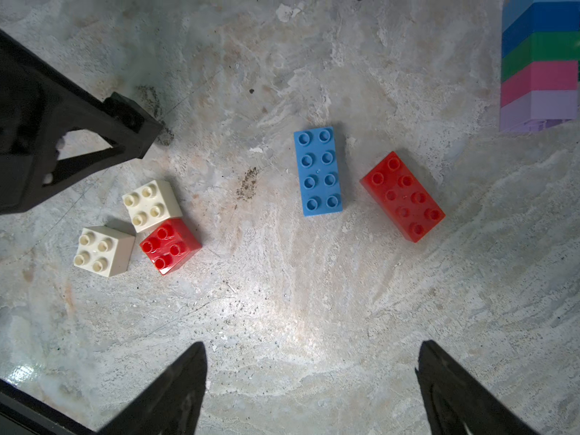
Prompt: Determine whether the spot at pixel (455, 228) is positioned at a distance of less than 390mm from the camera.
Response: Yes

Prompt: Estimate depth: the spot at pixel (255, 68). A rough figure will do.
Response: 214mm

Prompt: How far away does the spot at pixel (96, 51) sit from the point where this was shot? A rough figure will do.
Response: 226mm

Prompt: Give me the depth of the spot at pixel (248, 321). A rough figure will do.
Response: 222mm

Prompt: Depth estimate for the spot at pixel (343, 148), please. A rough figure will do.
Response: 207mm

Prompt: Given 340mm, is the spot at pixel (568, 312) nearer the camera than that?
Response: Yes

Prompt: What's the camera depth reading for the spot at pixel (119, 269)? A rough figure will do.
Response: 223mm

